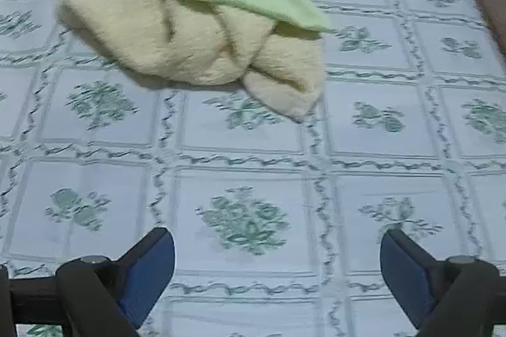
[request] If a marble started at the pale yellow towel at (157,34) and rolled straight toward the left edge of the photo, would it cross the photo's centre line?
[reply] No
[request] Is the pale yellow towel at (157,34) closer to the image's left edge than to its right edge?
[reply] Yes
